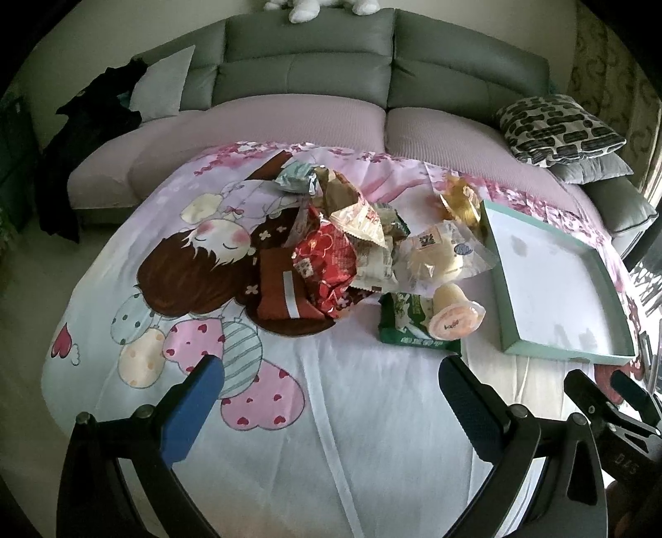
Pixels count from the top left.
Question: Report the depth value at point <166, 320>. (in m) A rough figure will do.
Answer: Around 0.21m.

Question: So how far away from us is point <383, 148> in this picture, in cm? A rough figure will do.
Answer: It's roughly 55cm from the lens.

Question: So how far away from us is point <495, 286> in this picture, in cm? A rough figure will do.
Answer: Somewhere near 25cm.

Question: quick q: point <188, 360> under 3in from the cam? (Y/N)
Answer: N

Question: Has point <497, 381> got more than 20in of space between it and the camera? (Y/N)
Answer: N

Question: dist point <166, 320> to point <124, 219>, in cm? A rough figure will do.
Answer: About 88cm.

